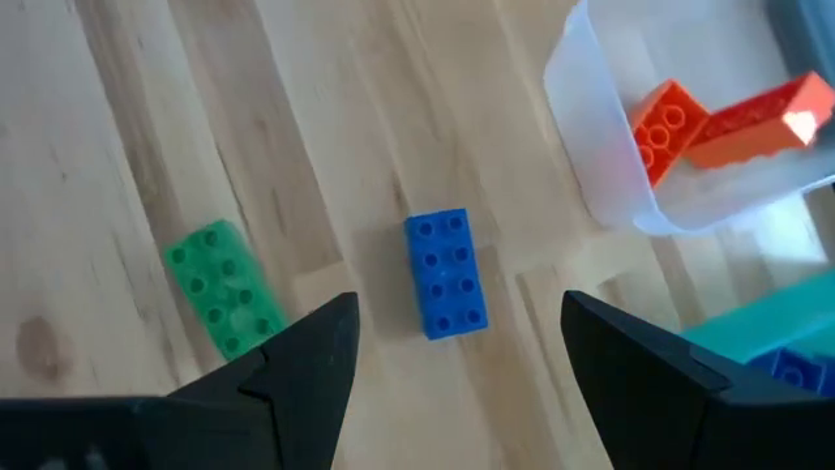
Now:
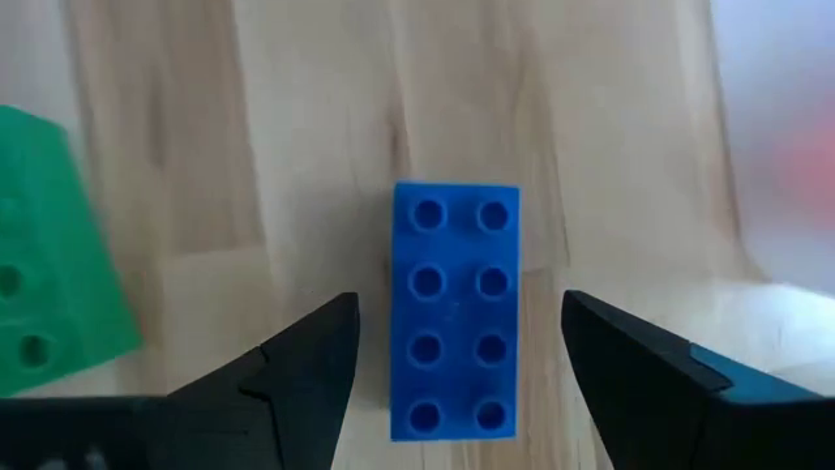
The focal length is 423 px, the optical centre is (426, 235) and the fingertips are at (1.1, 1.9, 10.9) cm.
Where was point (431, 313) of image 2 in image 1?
[435, 274]
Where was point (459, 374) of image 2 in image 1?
[454, 299]
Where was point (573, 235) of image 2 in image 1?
[500, 225]
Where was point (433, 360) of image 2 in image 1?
[441, 295]
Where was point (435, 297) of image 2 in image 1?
[435, 266]
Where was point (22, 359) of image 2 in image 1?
[257, 330]
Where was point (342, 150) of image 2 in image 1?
[372, 206]
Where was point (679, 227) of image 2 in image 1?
[554, 209]
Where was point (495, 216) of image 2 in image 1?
[456, 223]
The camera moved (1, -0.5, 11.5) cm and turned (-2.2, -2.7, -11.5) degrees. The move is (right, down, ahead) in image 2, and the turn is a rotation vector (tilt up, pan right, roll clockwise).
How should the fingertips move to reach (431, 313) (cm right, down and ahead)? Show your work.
In image 1: (435, 274)
Lens distortion: small
Without the rotation = (435, 274) rotated by (2.2, 2.7, 11.5) degrees = (448, 261)
Shift in y = 261 − 313 = -52 px
Pixels from centre = 261 − 235 = 26 px
Depth = (focal length × move down − pixels from centre × move ahead) ÷ shift = (423 × (-0.5) − 26 × 11.5) ÷ (-52) = (-211.5 − 299) ÷ (-52) = -510.5 ÷ (-52) = 9.8 cm
Right of the camera = (x − centre x) × depth ÷ focal length = (431 − 426) × 9.8 ÷ 423 = 0.1 cm
Down from the camera = (y − centre y) × depth ÷ focal length = (313 − 235) × 9.8 ÷ 423 = 1.8 cm
From the fingertips = (right, down, depth) − fingertips = (0.1, 1.8, 9.8) − (1.1, 1.9, 10.9) = (-1.0, -0.1, -1.1) cm
Between the fingers? yes
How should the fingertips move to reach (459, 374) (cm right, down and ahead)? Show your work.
In image 1: (454, 299)
Lens distortion: small
Without the rotation = (454, 299) rotated by (2.2, 2.7, 11.5) degrees = (462, 289)
Shift in y = 289 − 374 = -85 px
Pixels from centre = 289 − 235 = 54 px
Depth = (focal length × move down − pixels from centre × move ahead) ÷ shift = (423 × (-0.5) − 54 × 11.5) ÷ (-85) = (-211.5 − 621) ÷ (-85) = -832.5 ÷ (-85) = 9.8 cm
Right of the camera = (x − centre x) × depth ÷ focal length = (459 − 426) × 9.8 ÷ 423 = 0.8 cm
Down from the camera = (y − centre y) × depth ÷ focal length = (374 − 235) × 9.8 ÷ 423 = 3.2 cm
From the fingertips = (right, down, depth) − fingertips = (0.8, 3.2, 9.8) − (1.1, 1.9, 10.9) = (-0.3, 1.3, -1.1) cm
Between the fingers? yes
